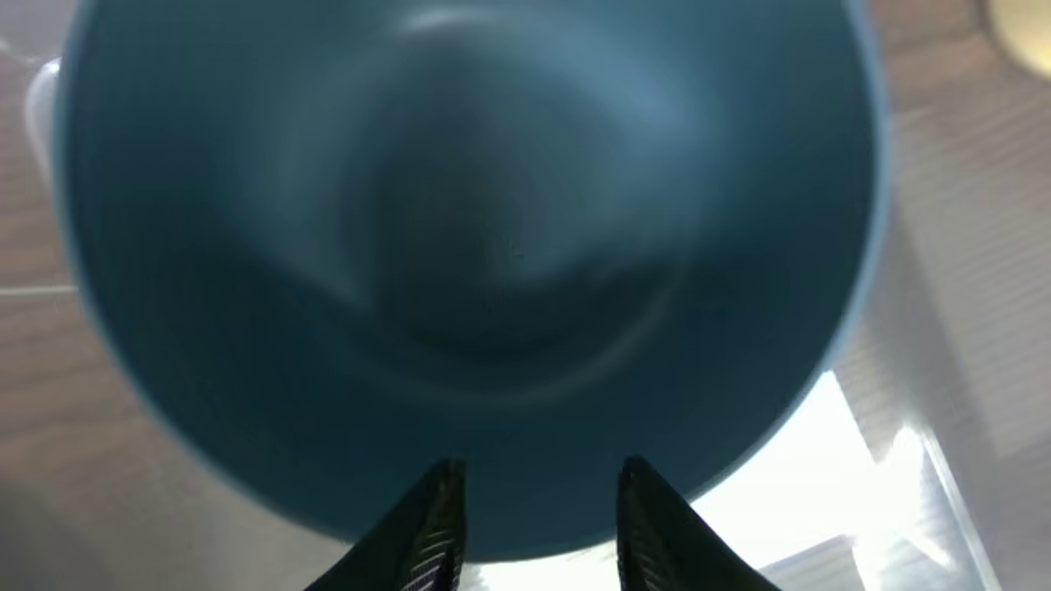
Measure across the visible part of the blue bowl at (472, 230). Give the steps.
Actual size ≈ 16.2 cm
Edges: (79, 280), (867, 280)
Apparent size = 867 - 79 = 788 px
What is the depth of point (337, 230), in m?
0.164
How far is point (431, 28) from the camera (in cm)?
17.0
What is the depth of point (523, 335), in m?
0.169
